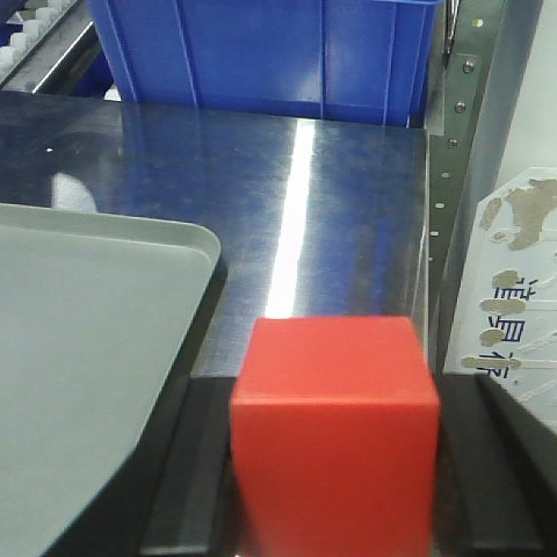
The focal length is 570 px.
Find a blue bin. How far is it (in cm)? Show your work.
Position in the image: (312, 58)
Opposite edges: (109, 62), (426, 62)
Size in the image = 426 - 109 = 317 px
Real size: about 31.7 cm
Depth = focal length * real size / size in the image = 570 * 31.7 / 317 = 57.0 cm
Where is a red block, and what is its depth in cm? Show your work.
Position in the image: (335, 405)
Opposite edges: (232, 436), (436, 436)
Size in the image = 436 - 232 = 204 px
Real size: about 3.2 cm
Depth = focal length * real size / size in the image = 570 * 3.2 / 204 = 8.9 cm
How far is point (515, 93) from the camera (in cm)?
76.0
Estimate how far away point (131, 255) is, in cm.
40.9
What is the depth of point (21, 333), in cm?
35.3
